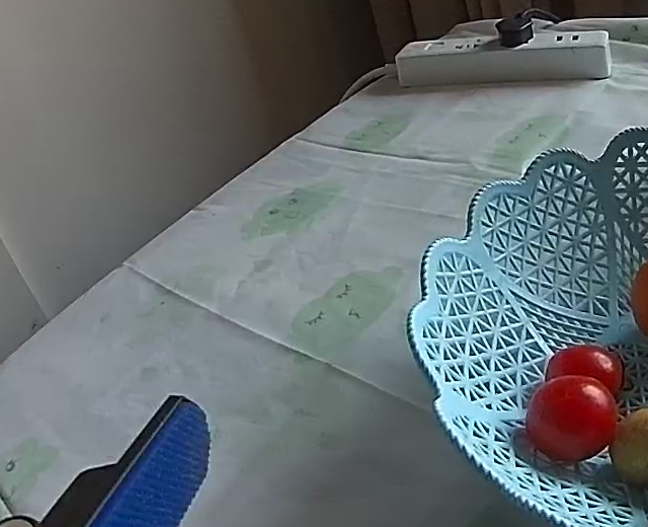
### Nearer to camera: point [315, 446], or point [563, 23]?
point [315, 446]

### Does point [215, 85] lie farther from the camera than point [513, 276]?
yes

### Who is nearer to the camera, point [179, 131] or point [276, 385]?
point [276, 385]

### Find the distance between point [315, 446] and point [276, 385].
4 centimeters

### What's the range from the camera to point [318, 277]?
34 centimeters

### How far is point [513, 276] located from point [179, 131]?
59 centimeters

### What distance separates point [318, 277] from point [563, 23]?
40 centimeters

